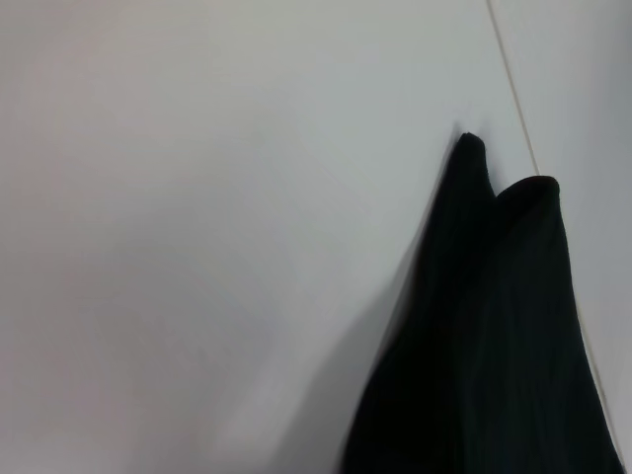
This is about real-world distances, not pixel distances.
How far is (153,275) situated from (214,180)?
31 mm

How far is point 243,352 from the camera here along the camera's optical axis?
0.163m

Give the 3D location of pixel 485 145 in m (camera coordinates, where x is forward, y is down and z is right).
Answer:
(0.304, -0.047, 0.088)

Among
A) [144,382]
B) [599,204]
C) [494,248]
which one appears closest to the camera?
[144,382]

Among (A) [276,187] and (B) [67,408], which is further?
(A) [276,187]

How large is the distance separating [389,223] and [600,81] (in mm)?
377

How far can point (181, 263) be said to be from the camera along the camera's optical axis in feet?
0.480

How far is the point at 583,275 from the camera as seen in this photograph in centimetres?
44.5

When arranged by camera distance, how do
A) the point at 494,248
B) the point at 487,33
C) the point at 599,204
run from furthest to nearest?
the point at 599,204
the point at 487,33
the point at 494,248

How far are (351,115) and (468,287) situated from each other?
8.6 cm

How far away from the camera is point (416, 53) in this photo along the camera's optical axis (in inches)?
9.82

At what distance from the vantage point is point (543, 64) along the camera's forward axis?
38.4 centimetres

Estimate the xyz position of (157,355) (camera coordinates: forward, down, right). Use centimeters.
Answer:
(14.0, 2.7, -3.5)

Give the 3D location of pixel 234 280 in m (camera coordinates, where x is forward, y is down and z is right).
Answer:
(0.161, 0.011, -0.020)

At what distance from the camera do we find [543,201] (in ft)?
0.909

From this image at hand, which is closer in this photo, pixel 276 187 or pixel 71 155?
pixel 71 155

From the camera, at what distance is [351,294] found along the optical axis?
0.206 meters

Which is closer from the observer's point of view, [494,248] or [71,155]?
[71,155]

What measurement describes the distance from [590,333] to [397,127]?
11.97 inches

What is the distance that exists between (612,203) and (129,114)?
0.500 meters

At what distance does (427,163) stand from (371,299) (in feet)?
0.236

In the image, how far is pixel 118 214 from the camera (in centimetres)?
13.2

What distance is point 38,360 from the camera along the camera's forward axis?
11.7 centimetres
